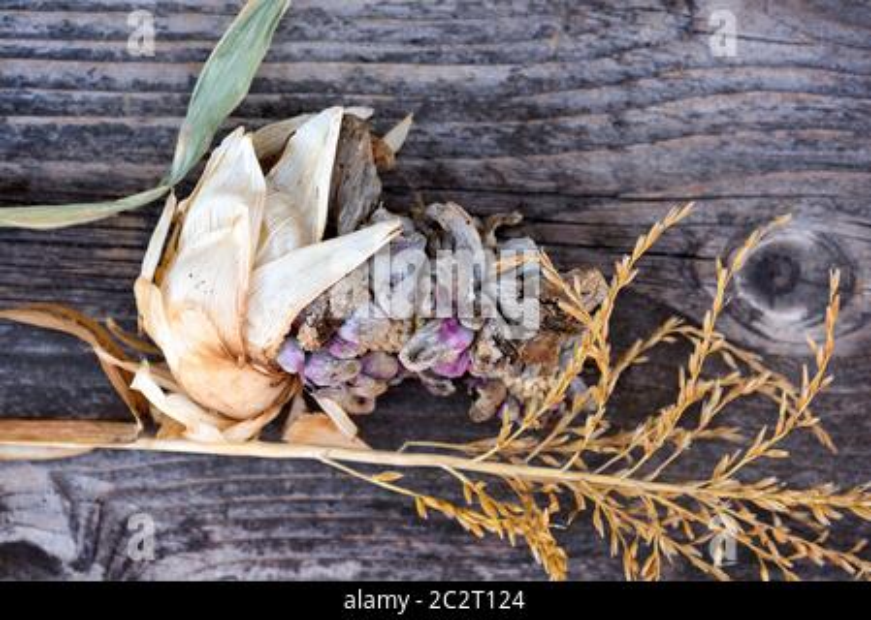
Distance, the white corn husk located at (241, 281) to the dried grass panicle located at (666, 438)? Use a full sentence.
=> The segment joining the white corn husk located at (241, 281) and the dried grass panicle located at (666, 438) has a length of 167 mm.
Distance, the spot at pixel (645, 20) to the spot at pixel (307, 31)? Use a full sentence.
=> The segment joining the spot at pixel (645, 20) and the spot at pixel (307, 31) has a length of 120 mm.
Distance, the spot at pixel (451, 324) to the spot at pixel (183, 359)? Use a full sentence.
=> The segment joining the spot at pixel (451, 324) and the spot at pixel (183, 359) has a length of 90 mm.
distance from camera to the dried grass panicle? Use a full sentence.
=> The dried grass panicle lies at roughly 612 mm from the camera.
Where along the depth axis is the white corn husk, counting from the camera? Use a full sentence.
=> The distance from the camera to the white corn husk is 551 mm.
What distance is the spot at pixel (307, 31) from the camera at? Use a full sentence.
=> Measured from the camera, the spot at pixel (307, 31) is 606 mm away.
